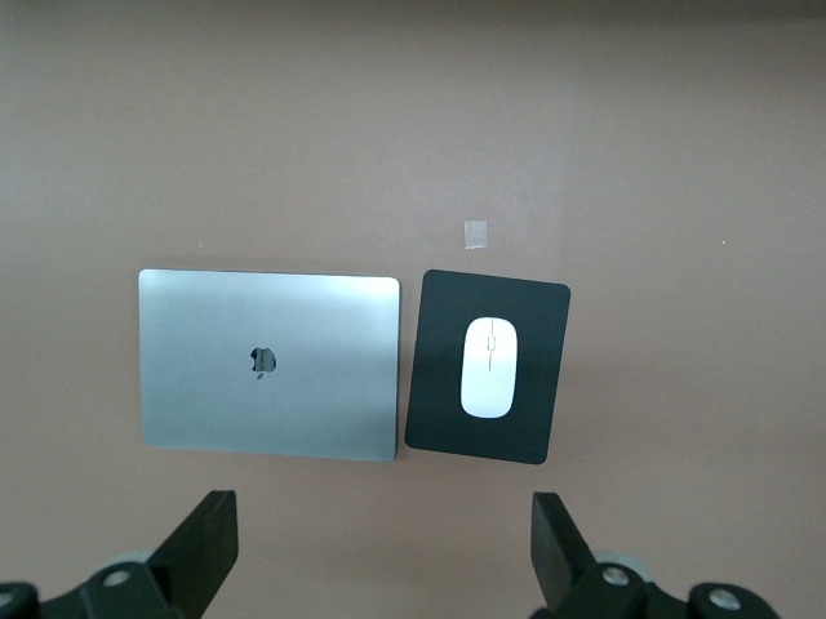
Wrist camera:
**In actual dimensions, is the mouse or the silver laptop shorter in length?**
The mouse.

**Getting the silver laptop to the mouse means moving it which way on screen, right or left?**
Right.

